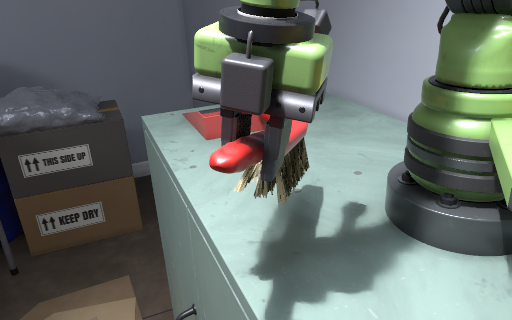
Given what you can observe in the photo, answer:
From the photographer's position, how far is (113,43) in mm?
2383

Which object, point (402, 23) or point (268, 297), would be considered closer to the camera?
point (268, 297)

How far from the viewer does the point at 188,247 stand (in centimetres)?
69.0

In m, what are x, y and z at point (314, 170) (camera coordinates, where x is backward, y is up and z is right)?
(-0.665, -0.017, 0.095)

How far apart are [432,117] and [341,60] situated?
626mm

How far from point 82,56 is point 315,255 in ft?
7.461

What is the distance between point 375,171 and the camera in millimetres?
651

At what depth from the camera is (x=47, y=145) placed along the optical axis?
1.788m

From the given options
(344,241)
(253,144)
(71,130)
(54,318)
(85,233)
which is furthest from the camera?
(85,233)

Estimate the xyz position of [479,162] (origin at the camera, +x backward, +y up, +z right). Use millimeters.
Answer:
(-423, -3, 231)

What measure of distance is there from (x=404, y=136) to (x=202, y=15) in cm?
158.9

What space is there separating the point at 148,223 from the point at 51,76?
101.3 centimetres

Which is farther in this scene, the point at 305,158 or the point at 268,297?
the point at 305,158

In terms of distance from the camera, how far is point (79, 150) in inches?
72.73

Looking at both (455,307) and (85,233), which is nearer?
(455,307)

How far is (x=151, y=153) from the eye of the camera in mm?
946

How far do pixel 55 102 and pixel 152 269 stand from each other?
33.20 inches

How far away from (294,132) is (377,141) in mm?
379

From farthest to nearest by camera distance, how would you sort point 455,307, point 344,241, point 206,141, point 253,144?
point 206,141, point 344,241, point 455,307, point 253,144

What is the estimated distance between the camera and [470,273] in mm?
418

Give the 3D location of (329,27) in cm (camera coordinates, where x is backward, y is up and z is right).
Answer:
(-38.3, 12.4, 6.9)

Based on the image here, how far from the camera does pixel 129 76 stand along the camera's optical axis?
2481 millimetres

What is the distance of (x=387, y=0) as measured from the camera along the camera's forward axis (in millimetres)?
846
